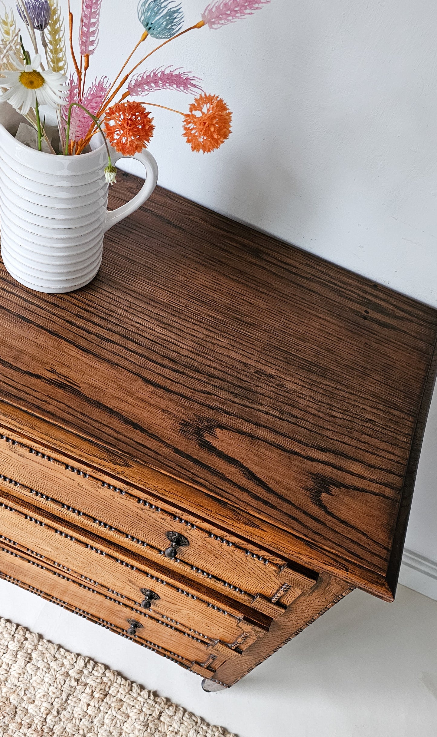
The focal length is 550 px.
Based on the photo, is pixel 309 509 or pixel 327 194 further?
pixel 327 194

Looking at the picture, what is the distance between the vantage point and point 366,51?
28.8 inches

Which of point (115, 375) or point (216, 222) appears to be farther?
point (216, 222)

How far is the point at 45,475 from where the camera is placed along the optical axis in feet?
2.35

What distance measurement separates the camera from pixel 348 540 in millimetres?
594

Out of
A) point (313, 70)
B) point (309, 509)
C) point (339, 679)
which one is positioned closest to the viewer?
point (309, 509)

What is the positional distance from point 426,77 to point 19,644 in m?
1.24

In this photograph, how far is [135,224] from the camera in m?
0.86

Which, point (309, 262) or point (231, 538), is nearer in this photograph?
point (231, 538)

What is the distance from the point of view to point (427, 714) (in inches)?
48.7

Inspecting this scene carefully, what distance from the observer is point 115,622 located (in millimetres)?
1055

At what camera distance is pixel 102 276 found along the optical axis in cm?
77

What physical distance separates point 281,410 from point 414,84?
1.54 ft

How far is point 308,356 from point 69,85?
0.44m

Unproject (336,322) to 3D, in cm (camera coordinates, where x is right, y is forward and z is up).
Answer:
(18, 83, 7)

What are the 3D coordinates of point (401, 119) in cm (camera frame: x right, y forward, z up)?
(25, 76, 34)

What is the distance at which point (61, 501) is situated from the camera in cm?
76

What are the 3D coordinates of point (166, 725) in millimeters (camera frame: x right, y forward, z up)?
(-104, 1105, -715)

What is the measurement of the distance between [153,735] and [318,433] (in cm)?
80

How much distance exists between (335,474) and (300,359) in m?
0.18

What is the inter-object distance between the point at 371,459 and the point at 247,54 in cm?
58

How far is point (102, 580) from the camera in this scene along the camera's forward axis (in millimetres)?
911

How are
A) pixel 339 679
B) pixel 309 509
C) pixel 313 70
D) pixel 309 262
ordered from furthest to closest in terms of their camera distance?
pixel 339 679, pixel 309 262, pixel 313 70, pixel 309 509
